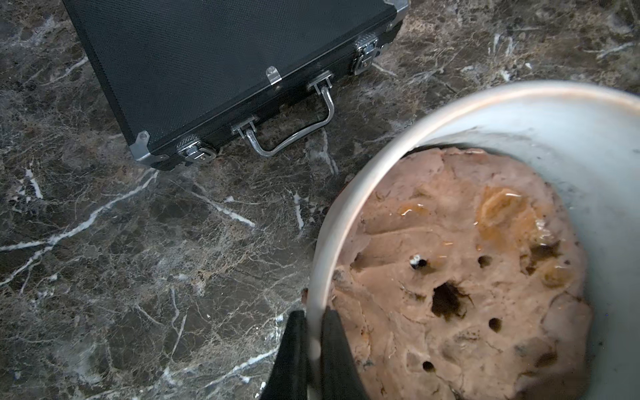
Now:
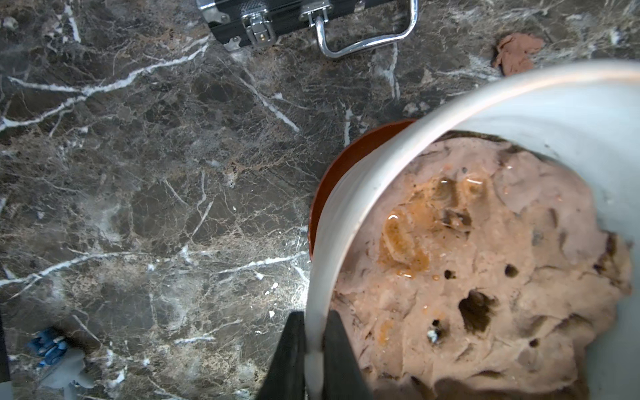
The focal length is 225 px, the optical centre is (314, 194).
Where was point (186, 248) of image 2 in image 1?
[168, 370]
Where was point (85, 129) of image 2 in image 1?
[54, 277]
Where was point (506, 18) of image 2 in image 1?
[410, 83]
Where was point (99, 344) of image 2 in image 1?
out of view
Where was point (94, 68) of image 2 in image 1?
[57, 218]
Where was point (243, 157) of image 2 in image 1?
[208, 263]
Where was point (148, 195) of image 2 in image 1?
[123, 325]
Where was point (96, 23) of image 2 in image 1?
[55, 178]
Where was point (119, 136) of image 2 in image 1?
[87, 275]
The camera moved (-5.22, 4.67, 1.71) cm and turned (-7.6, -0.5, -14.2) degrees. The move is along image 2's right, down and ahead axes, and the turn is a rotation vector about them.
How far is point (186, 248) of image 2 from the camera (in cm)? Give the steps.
Match in image 1: (168, 370)
Lens distortion: small, but non-square pixels can throw off triangulation
Depth by eye ≈ 25.3 cm
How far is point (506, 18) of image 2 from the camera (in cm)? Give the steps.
Match in image 1: (410, 83)
Lens distortion: small, but non-square pixels can throw off triangulation
Depth by eye ≈ 23.6 cm
